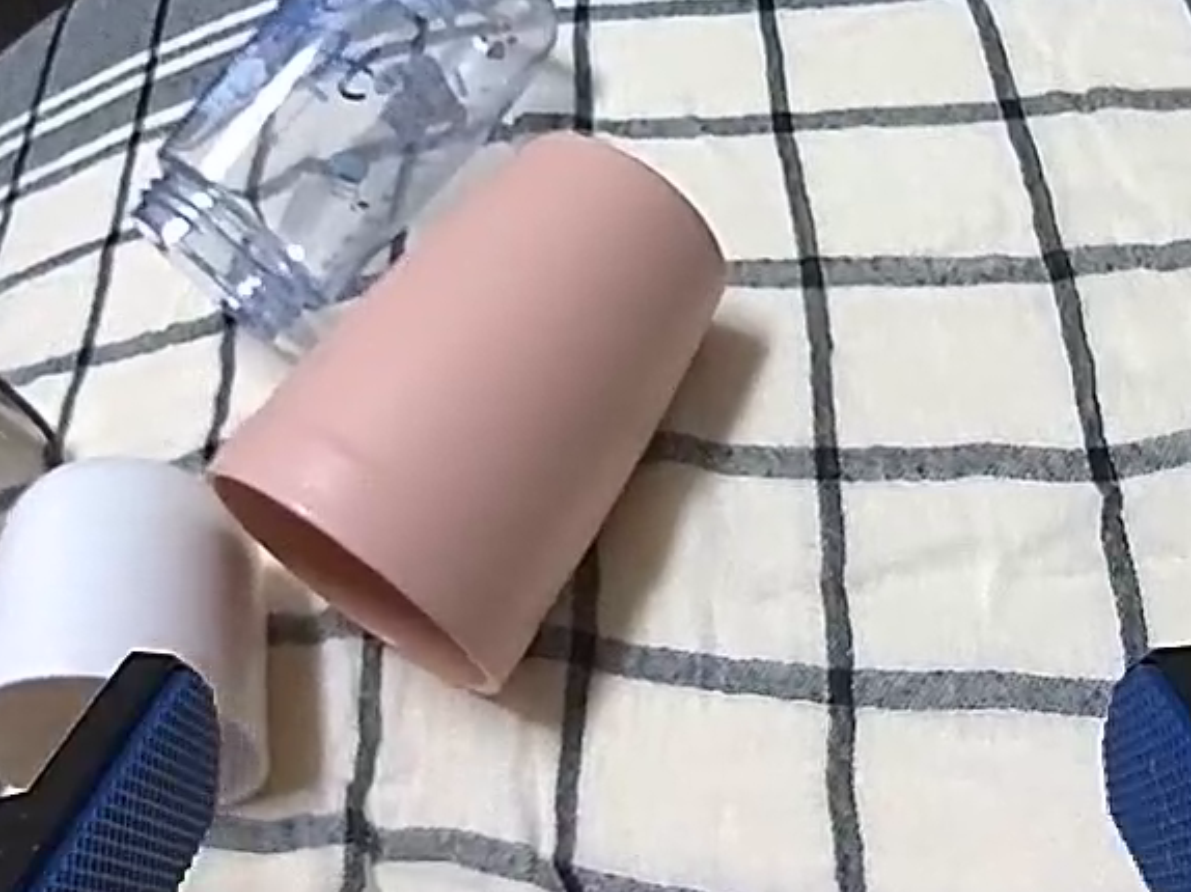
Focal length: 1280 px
Work out how far the white cup at <117, 559> is from the pink cup at <451, 447>. I need it in mm. Roughly is fine. Use a full sentence. distance from the white cup at <117, 559> to the pink cup at <451, 447> is roughly 81 millimeters
From end to end, how long is the pink cup at <451, 447> (mm)? Roughly is fine. Use a full sentence. The real-world length of the pink cup at <451, 447> comes to approximately 122 millimeters.
how wide the pink cup at <451, 447> is (mm)? Roughly is fine. Use a full sentence. In reality, the pink cup at <451, 447> is 66 millimeters wide.
